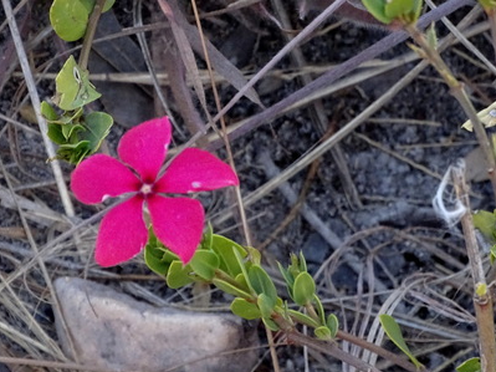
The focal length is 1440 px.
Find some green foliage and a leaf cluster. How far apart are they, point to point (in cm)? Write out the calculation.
Green foliage: at (76, 132), depth ≈ 36.8 cm
Leaf cluster: at (246, 284), depth ≈ 34.5 cm
Offset in the image plane ≈ 5.7 cm
Depth offset = 36.8 − 34.5 = 2.3 cm
Straight-line distance = √(offset in the image plane² + depth offset²) = √(5.7² + 2.3²) = 6.1 cm
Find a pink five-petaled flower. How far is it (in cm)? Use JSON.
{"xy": [149, 193], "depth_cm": 33.5}
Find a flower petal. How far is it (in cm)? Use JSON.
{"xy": [195, 173], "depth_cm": 33.0}
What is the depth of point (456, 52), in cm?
49.2
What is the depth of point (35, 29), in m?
0.46
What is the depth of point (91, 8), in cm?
40.0
